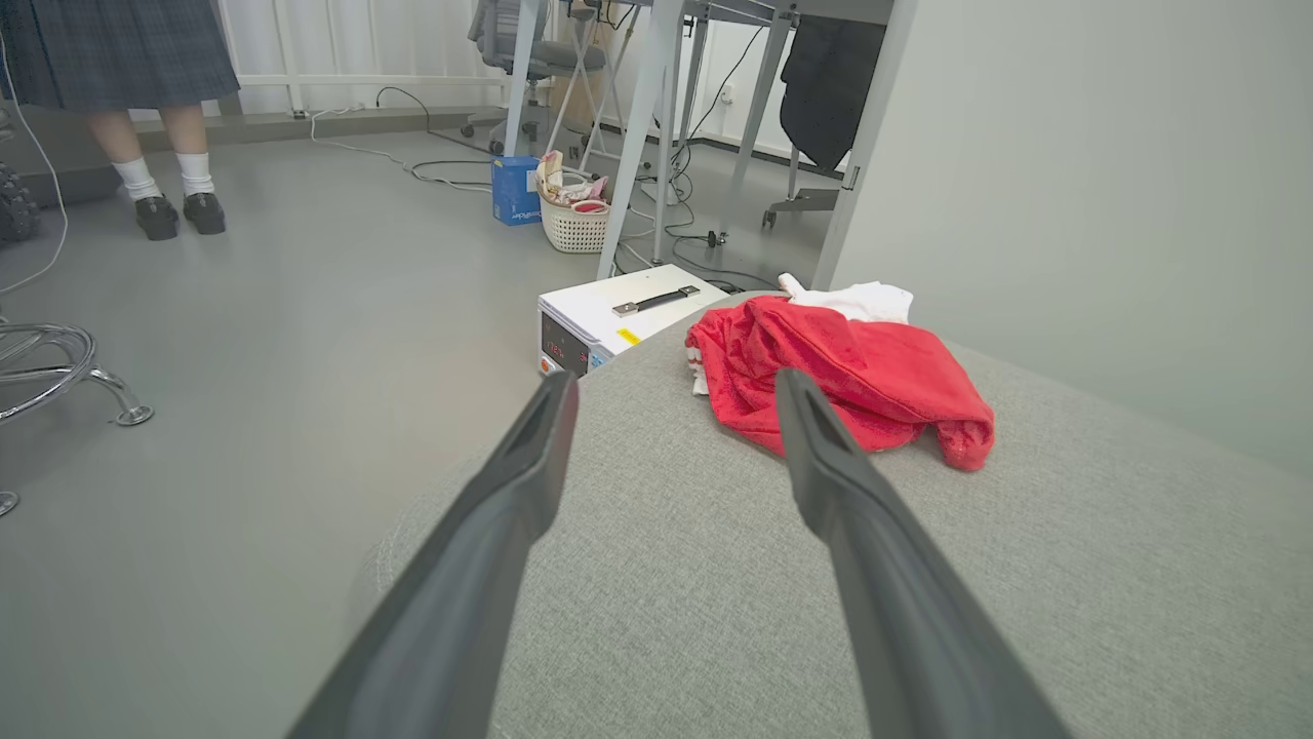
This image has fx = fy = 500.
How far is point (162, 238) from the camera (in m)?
1.311
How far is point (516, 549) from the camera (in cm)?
7.2
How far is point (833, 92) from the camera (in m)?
1.571
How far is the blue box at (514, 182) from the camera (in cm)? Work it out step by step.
Actual size ≈ 20.5 cm
Edges: (513, 157), (517, 223)
Size in pixels = √((517 − 513)² + (223 − 157)²) = 66 px
Depth = focal length × actual size ÷ size in pixels = 500 × 20.5 ÷ 66 = 155.3 cm
